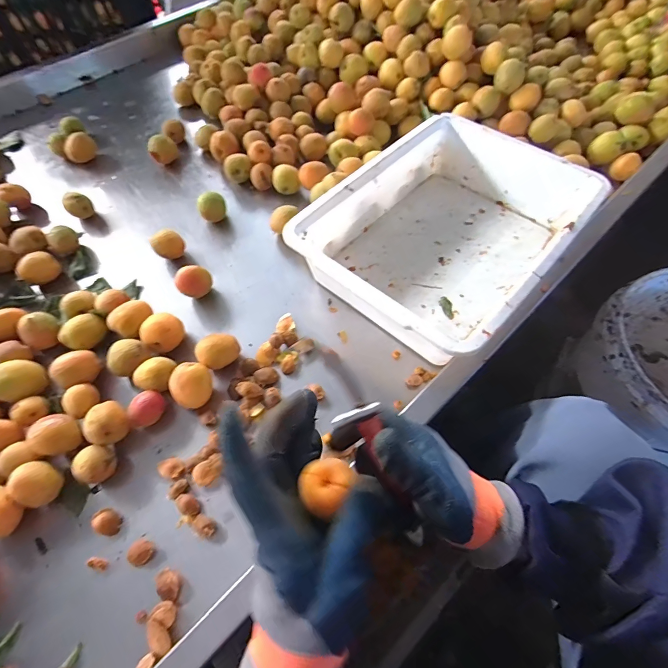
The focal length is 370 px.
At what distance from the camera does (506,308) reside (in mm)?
387

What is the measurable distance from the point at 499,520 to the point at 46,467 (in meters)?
0.437

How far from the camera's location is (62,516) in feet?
1.290

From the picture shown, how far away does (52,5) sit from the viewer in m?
0.858

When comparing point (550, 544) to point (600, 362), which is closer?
point (550, 544)

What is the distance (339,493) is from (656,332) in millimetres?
776

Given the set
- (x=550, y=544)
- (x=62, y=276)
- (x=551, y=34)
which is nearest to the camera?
(x=550, y=544)

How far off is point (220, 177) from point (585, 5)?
1055 mm

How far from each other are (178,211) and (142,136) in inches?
9.19

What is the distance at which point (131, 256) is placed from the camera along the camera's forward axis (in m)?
0.591

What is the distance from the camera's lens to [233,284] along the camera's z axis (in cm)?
53.8

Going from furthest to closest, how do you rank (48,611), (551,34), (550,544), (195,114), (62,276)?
(551,34)
(195,114)
(62,276)
(48,611)
(550,544)

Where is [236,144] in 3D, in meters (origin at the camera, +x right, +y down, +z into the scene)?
(-0.173, -0.335, 0.654)

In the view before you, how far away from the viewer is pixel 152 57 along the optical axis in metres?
0.855

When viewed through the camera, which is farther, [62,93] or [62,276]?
[62,93]

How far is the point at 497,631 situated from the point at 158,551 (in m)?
0.582

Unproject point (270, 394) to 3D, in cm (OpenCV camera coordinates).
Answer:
(-7.6, 7.1, 43.8)

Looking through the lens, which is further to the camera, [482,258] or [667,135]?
[667,135]

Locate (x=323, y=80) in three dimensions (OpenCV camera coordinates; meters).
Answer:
(-0.021, -0.502, 0.731)

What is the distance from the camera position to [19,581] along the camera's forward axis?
1.193ft

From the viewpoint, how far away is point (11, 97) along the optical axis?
0.789 metres

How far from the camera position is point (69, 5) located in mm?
863

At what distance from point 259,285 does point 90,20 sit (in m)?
0.909
